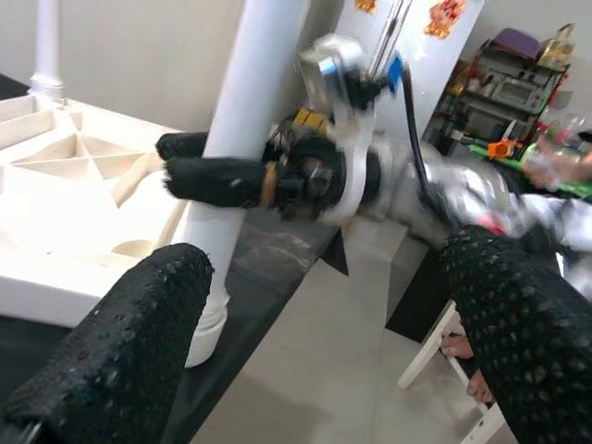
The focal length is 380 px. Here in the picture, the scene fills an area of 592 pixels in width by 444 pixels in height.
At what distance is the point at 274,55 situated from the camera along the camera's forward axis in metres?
0.218

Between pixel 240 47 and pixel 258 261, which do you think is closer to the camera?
pixel 240 47

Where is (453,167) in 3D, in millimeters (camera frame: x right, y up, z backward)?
(112, 39, -275)

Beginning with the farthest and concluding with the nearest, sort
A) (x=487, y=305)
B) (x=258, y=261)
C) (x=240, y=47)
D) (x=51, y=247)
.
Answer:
(x=258, y=261) > (x=51, y=247) > (x=240, y=47) > (x=487, y=305)

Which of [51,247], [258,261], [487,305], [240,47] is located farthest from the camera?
[258,261]

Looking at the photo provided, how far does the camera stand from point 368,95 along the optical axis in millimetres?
228

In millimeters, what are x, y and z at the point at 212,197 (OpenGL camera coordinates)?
(-54, 15, -231)

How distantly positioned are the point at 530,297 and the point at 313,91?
0.203m

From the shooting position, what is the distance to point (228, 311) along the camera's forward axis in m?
0.383

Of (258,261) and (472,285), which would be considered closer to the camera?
(472,285)

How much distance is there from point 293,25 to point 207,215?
128 millimetres

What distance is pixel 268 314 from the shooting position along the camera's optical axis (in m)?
0.403

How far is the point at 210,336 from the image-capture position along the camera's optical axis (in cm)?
30.2

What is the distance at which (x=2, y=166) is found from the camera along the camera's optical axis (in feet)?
1.238

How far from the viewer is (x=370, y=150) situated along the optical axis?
10.27 inches

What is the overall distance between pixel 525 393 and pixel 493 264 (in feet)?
0.086

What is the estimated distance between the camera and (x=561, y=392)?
60 millimetres

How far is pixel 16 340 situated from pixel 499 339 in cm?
31.4

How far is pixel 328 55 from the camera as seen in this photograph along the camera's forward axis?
234 millimetres

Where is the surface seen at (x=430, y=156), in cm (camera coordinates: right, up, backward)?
(9.7, 4.8, -27.8)

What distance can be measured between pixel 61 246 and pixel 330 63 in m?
0.277

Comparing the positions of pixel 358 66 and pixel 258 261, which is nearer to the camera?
pixel 358 66
